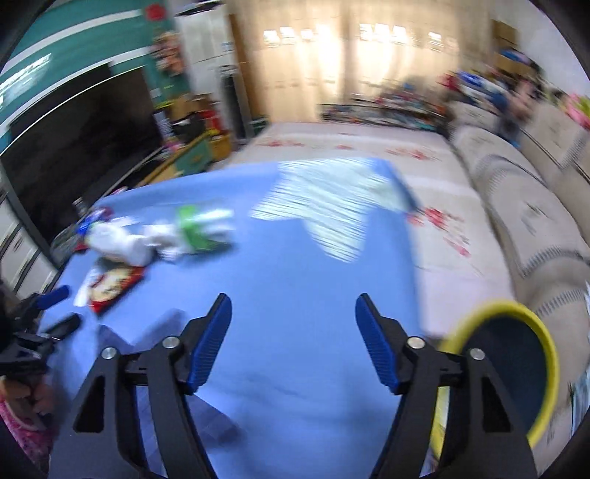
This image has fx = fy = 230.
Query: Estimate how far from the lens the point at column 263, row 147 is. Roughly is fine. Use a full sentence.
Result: In this image, the depth of the point at column 263, row 147 is roughly 1.8 m.
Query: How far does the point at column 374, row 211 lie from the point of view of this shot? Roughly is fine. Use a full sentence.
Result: The z-distance from the camera to the point at column 374, row 211 is 0.3 m.
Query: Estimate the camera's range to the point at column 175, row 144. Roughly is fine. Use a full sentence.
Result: Seen from the camera, the point at column 175, row 144 lies at a depth of 1.6 m.
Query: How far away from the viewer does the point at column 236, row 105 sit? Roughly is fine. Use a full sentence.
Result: The point at column 236, row 105 lies at roughly 2.0 m from the camera.
